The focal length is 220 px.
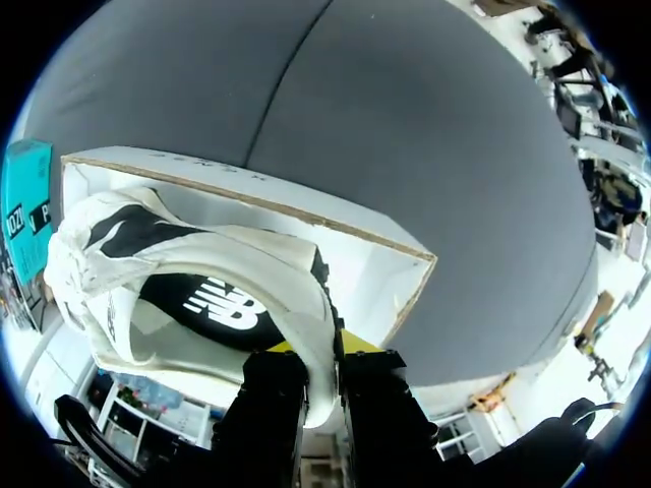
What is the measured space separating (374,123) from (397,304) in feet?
0.572

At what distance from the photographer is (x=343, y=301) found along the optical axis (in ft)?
0.860

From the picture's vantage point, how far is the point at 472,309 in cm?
31.1

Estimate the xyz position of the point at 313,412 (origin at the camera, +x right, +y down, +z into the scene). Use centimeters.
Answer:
(-0.6, 8.5, 8.8)

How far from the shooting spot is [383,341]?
16.7 cm

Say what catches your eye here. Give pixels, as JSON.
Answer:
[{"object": "white shoebox", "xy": [393, 270]}]

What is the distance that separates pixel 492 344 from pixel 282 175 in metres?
0.590

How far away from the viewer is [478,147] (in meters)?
0.200

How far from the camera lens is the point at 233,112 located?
0.561ft

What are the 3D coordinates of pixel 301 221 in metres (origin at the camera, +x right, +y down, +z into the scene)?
(-0.014, -0.016, 0.118)

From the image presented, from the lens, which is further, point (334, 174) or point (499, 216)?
point (499, 216)

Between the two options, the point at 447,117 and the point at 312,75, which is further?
the point at 447,117

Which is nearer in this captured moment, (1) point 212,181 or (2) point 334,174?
(1) point 212,181

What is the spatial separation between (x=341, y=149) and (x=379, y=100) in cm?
7.1

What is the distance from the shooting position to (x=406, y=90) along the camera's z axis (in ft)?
0.567

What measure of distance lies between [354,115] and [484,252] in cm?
26.7

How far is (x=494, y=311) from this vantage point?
0.326 meters

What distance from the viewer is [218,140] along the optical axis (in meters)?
0.181
